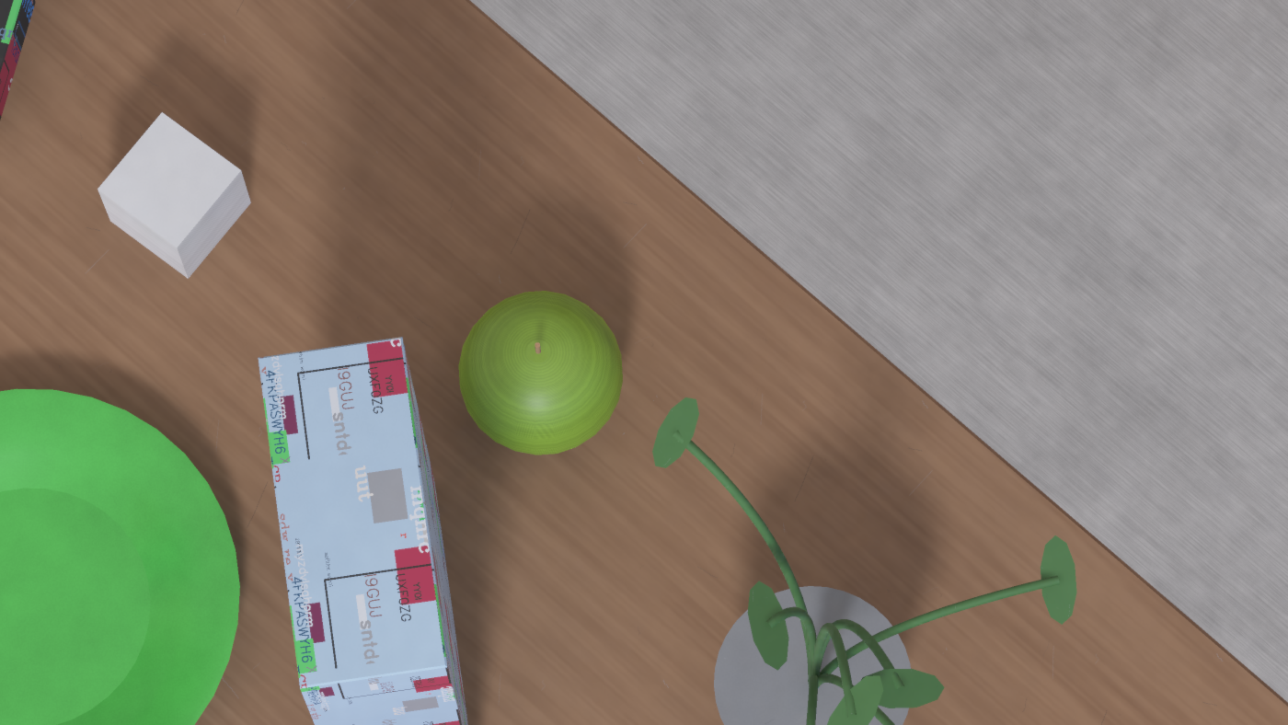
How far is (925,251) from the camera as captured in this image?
2.96 meters

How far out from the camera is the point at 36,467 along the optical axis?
2149 millimetres

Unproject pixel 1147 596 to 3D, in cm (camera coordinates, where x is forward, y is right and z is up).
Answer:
(213.2, 23.8, -11.1)

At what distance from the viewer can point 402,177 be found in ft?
7.21

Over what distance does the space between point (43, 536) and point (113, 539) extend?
0.03 metres

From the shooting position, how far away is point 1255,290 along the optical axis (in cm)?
295.1

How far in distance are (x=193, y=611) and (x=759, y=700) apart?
0.918 ft

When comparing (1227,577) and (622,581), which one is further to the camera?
(1227,577)

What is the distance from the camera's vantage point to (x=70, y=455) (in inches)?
84.56

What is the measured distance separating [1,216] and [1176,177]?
3.365 feet

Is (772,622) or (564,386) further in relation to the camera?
(564,386)

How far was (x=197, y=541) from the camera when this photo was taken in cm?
213.0

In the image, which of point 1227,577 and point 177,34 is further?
point 1227,577

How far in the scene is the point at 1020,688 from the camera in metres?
2.12

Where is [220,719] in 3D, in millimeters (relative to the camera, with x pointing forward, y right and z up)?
(2121, -199, -168)

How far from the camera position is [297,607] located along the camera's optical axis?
188.7 cm

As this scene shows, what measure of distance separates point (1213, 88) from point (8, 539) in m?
1.12
